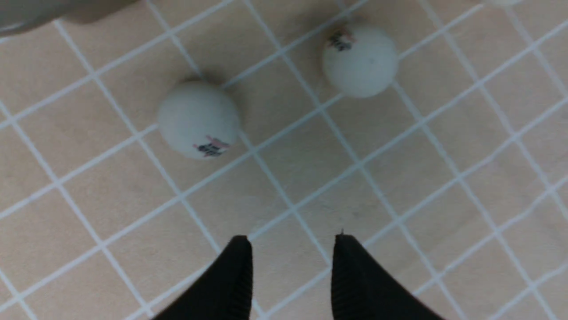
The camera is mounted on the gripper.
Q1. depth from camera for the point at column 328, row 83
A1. 23.5 centimetres

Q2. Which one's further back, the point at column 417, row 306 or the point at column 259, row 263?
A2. the point at column 259, row 263

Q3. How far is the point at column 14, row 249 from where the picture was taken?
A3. 20.2 centimetres

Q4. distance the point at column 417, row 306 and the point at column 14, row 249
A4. 20.4 centimetres

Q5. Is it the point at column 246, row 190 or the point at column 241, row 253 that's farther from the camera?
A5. the point at column 246, row 190

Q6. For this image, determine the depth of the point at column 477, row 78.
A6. 25.0 centimetres

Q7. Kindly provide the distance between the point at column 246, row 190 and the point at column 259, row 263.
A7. 4.1 centimetres

